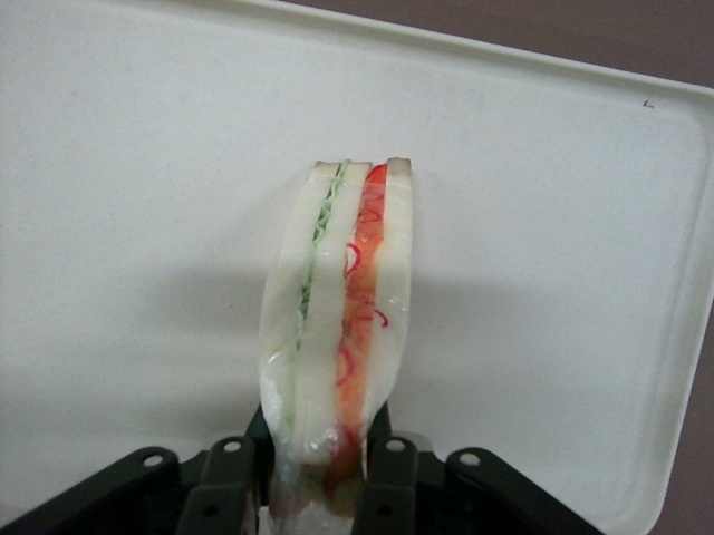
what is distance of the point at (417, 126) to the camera 211 mm.
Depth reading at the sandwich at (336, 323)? 134 mm.
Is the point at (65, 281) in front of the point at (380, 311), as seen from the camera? Nope.
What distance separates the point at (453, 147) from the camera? 215 mm.
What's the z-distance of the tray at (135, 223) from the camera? 200 mm.
